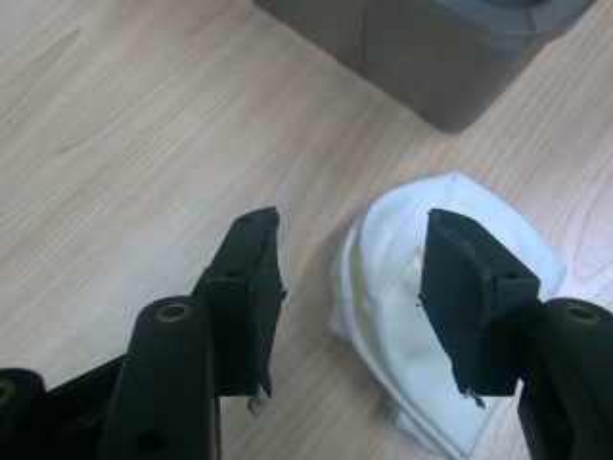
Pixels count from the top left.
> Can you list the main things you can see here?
Gripper fingers, white cloth, grey container, wooden surface
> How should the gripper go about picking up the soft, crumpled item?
Pinch a raised fold, then lift gently
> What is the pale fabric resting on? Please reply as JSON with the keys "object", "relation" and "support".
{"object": "white cloth", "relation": "on", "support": "wood-grain surface"}
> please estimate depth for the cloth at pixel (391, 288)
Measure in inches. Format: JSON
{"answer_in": 6.1}
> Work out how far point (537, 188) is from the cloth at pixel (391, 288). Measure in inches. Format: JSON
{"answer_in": 3.6}
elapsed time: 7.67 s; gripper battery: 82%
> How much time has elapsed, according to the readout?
7.67 s
